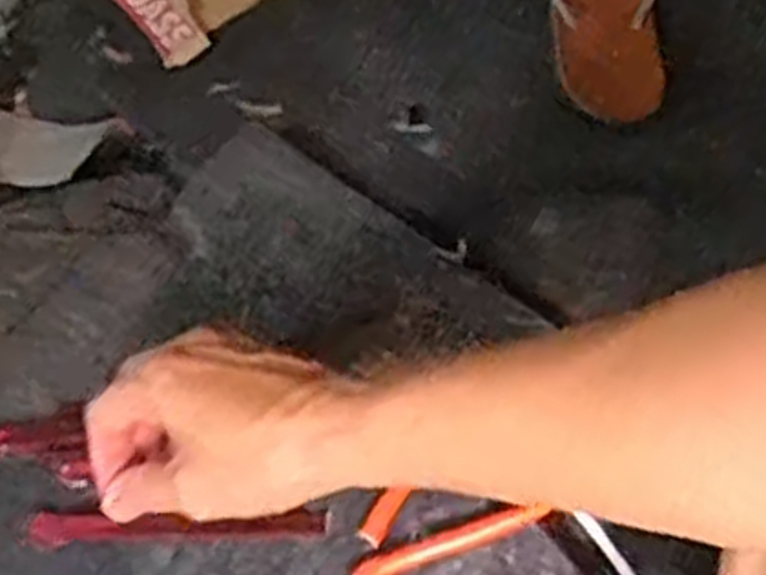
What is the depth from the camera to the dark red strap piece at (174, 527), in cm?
59.5
